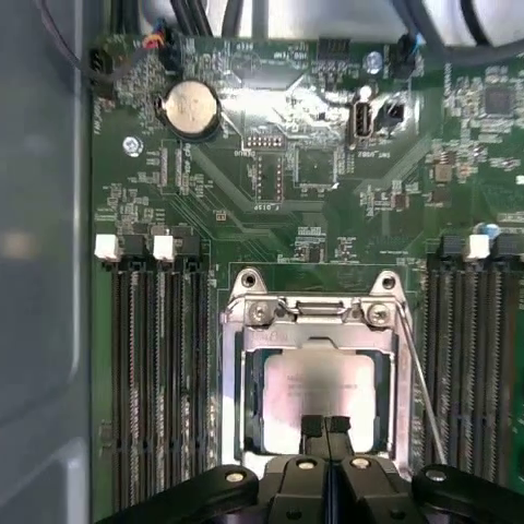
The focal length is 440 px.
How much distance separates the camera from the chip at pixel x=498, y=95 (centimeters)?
Approximately 17.5 cm.
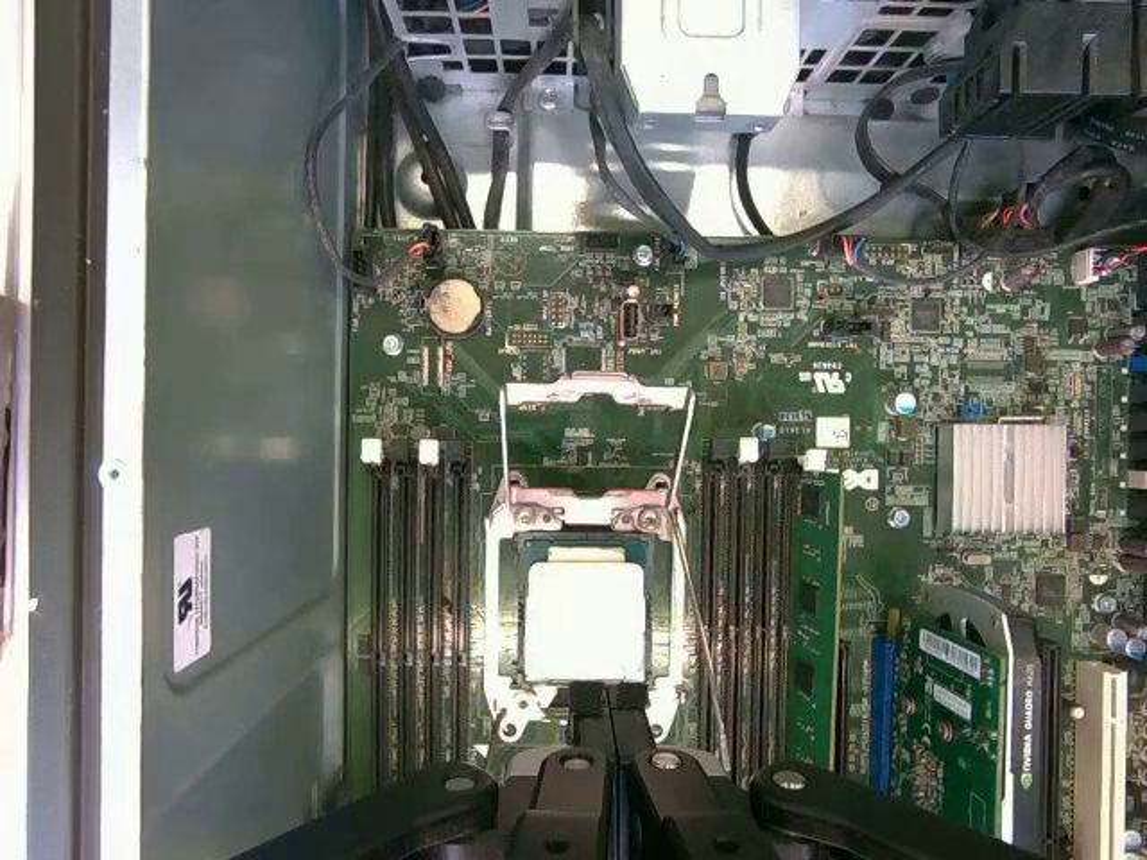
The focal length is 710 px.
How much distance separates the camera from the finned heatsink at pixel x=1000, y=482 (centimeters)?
Approximately 26.4 cm.
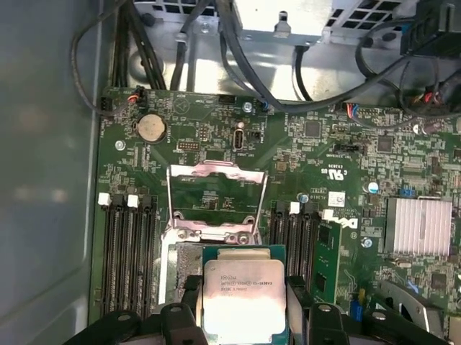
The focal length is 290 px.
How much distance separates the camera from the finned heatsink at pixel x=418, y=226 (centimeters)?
Approximately 21.4 cm.
